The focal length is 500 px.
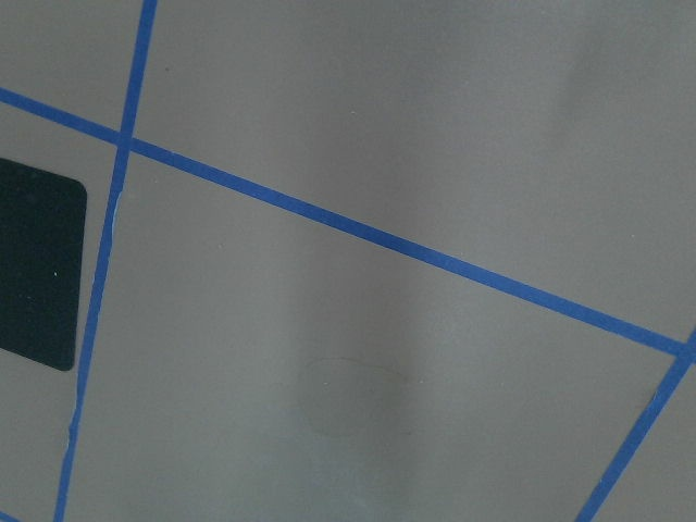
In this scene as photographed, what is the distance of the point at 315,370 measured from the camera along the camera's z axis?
1.235ft

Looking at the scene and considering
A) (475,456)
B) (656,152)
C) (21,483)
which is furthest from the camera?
(21,483)

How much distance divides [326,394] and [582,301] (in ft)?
0.630

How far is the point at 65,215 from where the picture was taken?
38.5 cm

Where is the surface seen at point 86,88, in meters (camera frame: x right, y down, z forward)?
(-0.186, -0.121, 0.355)

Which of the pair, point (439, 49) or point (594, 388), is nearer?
point (439, 49)

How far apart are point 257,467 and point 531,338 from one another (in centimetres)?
24.1

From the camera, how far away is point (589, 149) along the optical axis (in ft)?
0.986

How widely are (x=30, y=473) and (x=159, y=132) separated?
0.351m

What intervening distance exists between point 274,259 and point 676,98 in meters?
0.268

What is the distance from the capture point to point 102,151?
0.365 meters

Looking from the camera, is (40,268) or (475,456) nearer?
(475,456)

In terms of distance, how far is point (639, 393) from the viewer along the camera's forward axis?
33.3 cm

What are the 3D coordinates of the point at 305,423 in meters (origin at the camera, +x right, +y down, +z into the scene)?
(-0.034, 0.128, 0.390)

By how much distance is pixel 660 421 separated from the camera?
33.5 centimetres

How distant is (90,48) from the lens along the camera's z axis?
1.136 feet

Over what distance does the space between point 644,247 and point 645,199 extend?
3.0cm

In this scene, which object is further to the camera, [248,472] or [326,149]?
[248,472]

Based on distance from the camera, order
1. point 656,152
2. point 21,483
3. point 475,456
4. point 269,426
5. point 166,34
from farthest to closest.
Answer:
1. point 21,483
2. point 269,426
3. point 475,456
4. point 166,34
5. point 656,152

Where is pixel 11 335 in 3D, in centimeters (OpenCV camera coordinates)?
(-28.7, 6.5, 42.6)

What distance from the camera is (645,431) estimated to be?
1.111ft

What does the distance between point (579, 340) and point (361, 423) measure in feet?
0.546

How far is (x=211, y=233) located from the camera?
0.364m
